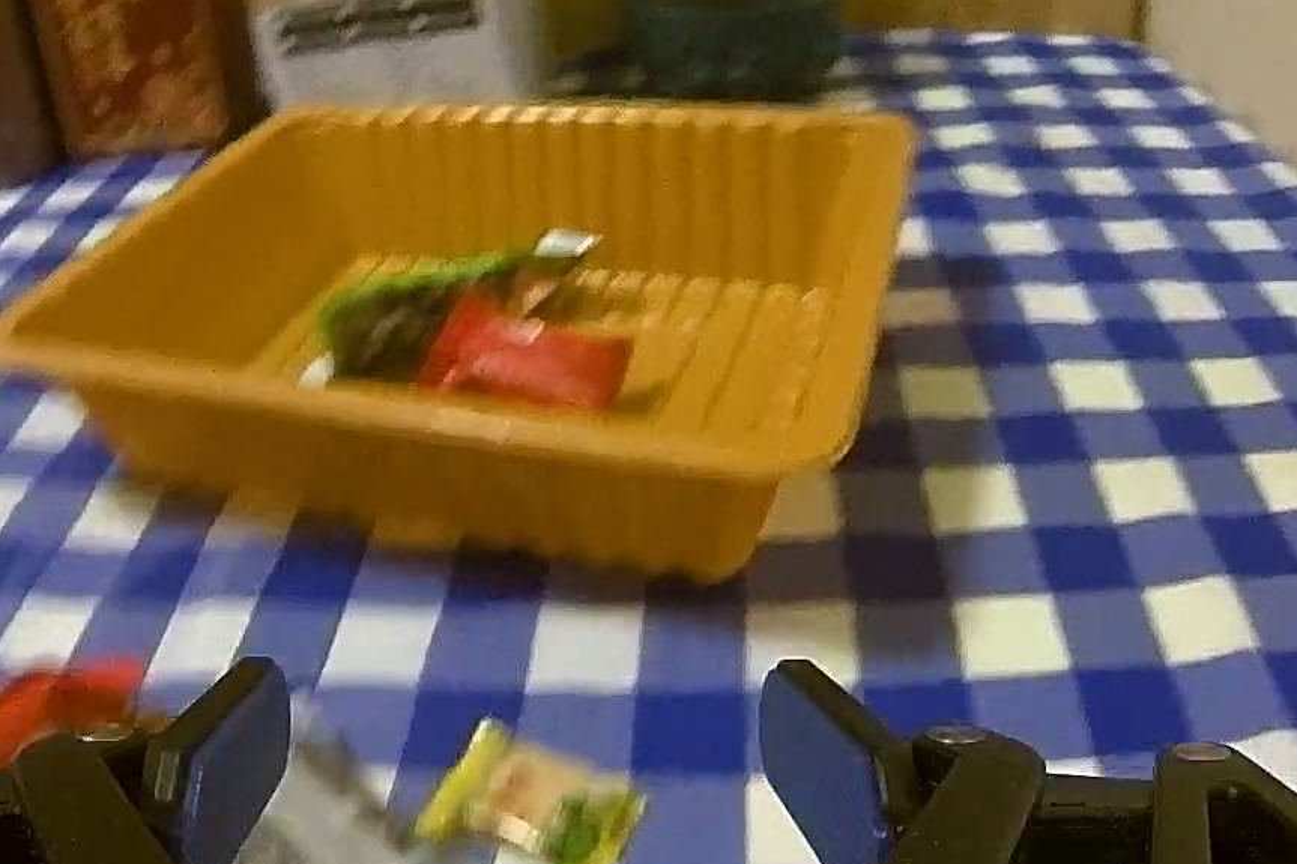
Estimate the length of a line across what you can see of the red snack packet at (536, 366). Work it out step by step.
Actual size ≈ 6.1 cm
Opposite edges: (439, 334), (619, 393)
Size in pixels = √((619 - 439)² + (393 - 334)²) = 189 px
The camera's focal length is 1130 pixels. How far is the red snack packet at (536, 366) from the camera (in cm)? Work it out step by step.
Distance from the camera = focal length × actual size / size in pixels = 1130 × 6.1 / 189 = 36.5 cm
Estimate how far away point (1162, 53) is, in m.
0.615
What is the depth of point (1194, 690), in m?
0.238
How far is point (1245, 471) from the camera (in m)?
0.300
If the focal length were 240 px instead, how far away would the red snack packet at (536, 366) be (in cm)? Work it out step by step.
Distance from the camera = focal length × actual size / size in pixels = 240 × 6.1 / 189 = 7.7 cm
